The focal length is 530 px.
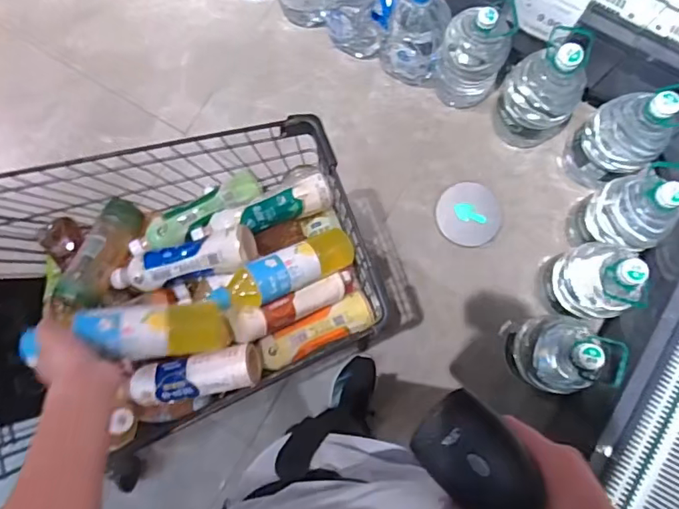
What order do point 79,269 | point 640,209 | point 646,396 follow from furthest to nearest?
point 640,209
point 646,396
point 79,269

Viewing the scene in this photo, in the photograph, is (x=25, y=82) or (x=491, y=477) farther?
(x=25, y=82)

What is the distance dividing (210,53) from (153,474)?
1216 mm

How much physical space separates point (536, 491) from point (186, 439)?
51.78 inches

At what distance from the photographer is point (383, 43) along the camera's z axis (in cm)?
148.3

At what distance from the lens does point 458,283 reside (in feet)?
4.82

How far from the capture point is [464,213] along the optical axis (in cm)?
148.9

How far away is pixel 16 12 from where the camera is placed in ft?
5.36

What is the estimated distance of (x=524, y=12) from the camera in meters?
1.21

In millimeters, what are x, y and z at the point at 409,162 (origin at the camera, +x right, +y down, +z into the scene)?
(209, -274, 1561)

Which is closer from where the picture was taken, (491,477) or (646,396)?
(491,477)

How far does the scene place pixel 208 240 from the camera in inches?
30.40

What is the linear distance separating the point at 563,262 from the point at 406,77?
0.69 metres

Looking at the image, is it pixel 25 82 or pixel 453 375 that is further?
pixel 25 82

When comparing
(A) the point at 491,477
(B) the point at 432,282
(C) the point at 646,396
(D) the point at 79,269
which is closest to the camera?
(A) the point at 491,477

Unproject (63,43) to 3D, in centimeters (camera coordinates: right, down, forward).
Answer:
(-85.6, -65.7, 163.3)

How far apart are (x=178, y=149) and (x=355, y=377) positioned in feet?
2.79

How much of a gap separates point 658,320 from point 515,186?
54.5cm

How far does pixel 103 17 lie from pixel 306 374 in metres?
1.26

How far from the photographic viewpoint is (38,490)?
0.43 meters

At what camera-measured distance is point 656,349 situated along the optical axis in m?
1.09

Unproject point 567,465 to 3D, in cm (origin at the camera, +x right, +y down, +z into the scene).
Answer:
(15.2, 14.1, 35.3)

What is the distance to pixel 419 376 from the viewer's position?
143.9cm
